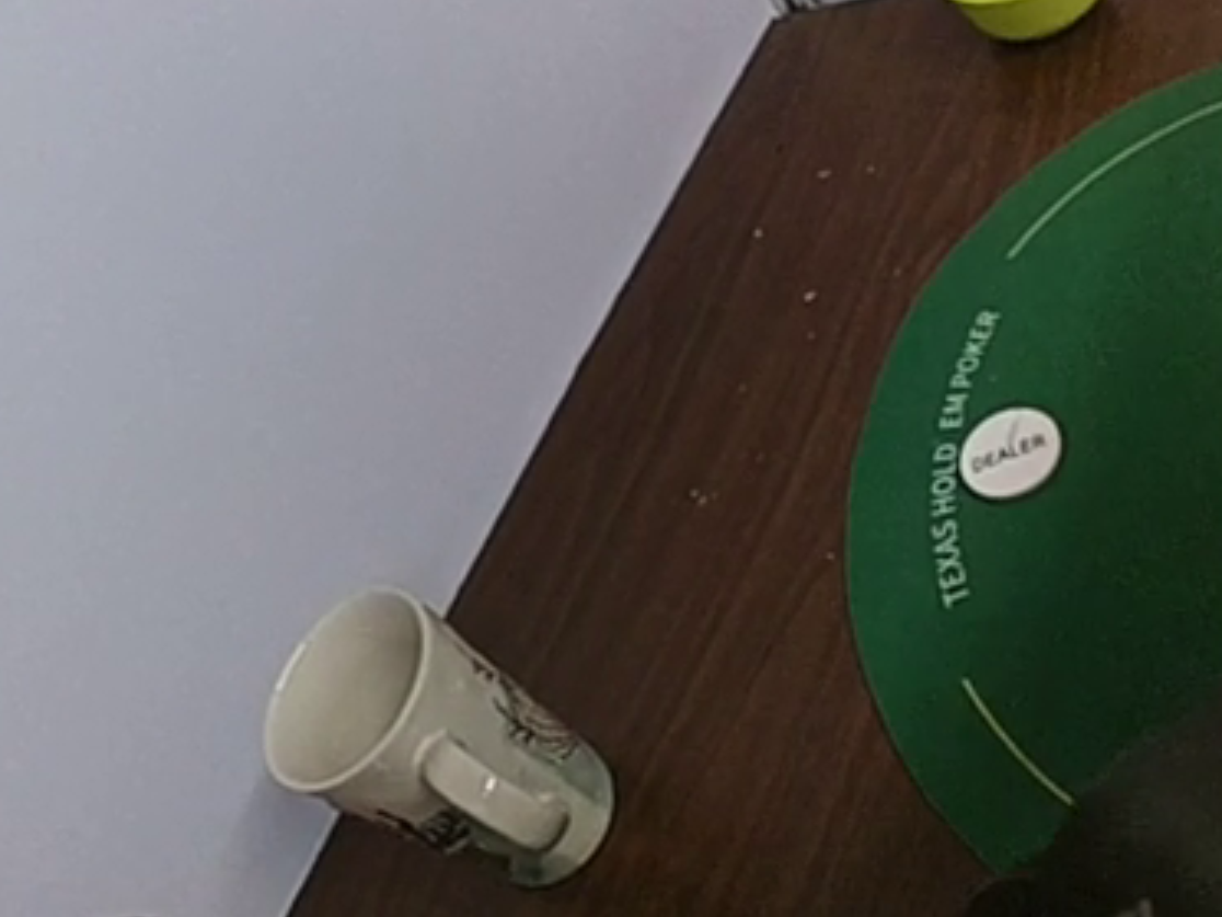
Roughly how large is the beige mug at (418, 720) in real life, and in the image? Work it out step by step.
Real size ≈ 15.4 cm
Edges: (287, 666), (612, 800)
Size in the image = √((612 − 287)² + (800 − 666)²) = 352 px
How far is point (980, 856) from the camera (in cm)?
36.7
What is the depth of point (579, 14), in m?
0.727
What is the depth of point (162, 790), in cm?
52.4
